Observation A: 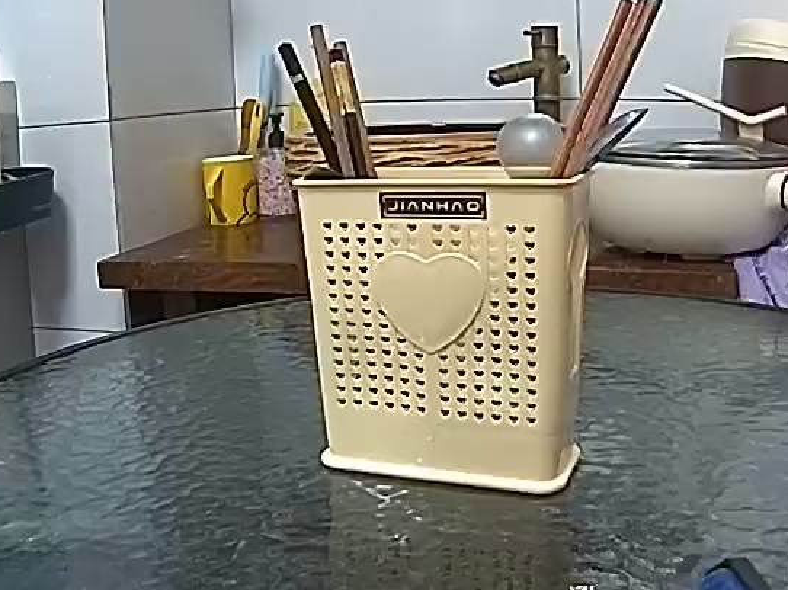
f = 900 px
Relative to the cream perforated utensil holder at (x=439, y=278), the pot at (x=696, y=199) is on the right in the image.
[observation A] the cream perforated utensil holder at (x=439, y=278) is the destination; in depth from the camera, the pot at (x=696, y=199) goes closer
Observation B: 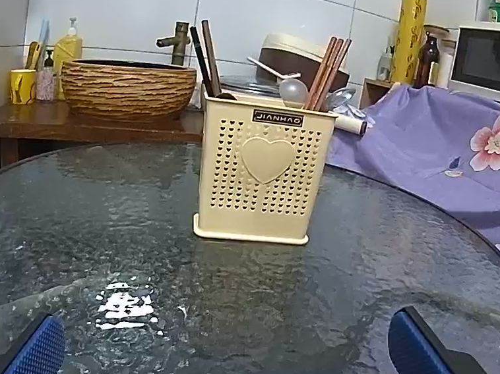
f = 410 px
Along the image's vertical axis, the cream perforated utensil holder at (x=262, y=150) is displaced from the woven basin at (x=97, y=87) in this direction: down.
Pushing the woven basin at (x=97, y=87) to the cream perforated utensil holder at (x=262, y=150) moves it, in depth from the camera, closer
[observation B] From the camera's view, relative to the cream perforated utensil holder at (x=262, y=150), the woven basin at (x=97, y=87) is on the left.
